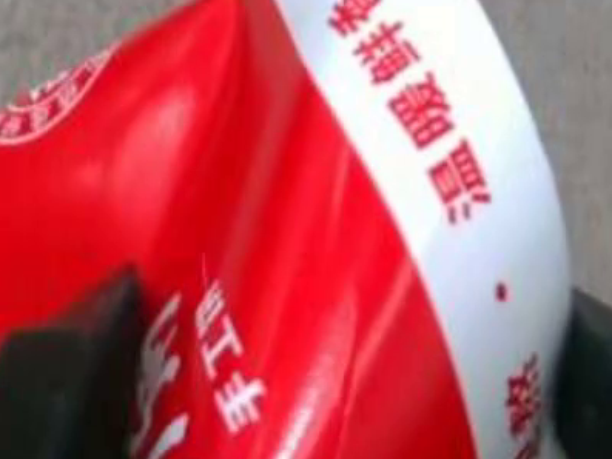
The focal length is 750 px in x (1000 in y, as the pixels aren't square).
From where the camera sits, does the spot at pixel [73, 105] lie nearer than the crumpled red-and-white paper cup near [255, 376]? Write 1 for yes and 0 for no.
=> 0
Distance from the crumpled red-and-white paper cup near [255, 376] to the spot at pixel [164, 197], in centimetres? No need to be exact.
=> roughly 3 centimetres
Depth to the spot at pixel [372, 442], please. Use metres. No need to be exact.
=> roughly 0.11 metres
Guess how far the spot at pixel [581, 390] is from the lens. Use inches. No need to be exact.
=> roughly 4 inches
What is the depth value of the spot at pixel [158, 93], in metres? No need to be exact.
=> roughly 0.13 metres
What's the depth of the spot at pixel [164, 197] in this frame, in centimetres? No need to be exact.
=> roughly 13 centimetres
